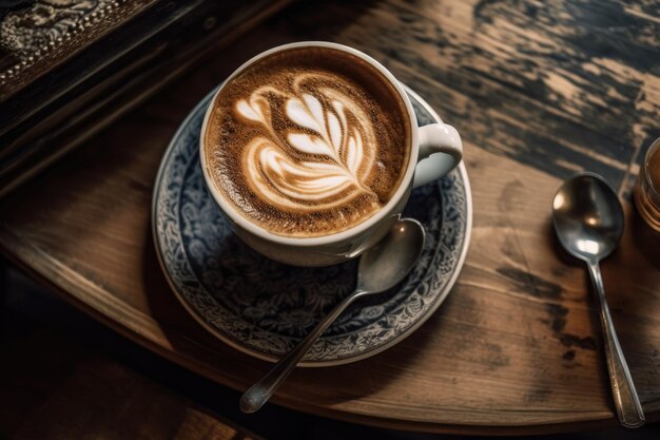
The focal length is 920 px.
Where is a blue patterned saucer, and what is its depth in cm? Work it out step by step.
Position in the image: (285, 290)
Edge pixels: (158, 249), (452, 284)
Apparent size = √((452 - 158)² + (284 - 249)²) = 296 px
True size ≈ 14.1 cm
Depth = focal length × true size / apparent size = 920 × 14.1 / 296 = 43.8 cm
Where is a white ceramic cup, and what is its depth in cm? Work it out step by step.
Position in the image: (366, 233)
Edge pixels: (237, 233), (457, 132)
Apparent size = √((457 - 237)² + (233 - 132)²) = 242 px
True size ≈ 10.6 cm
Depth = focal length × true size / apparent size = 920 × 10.6 / 242 = 40.3 cm
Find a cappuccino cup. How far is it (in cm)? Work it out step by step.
Position in the image: (317, 153)
Edge pixels: (199, 153), (461, 151)
Apparent size = √((461 - 199)² + (153 - 151)²) = 262 px
True size ≈ 11.8 cm
Depth = focal length × true size / apparent size = 920 × 11.8 / 262 = 41.4 cm
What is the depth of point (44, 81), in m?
0.433
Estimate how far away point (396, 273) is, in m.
0.434
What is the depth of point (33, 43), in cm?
43.2
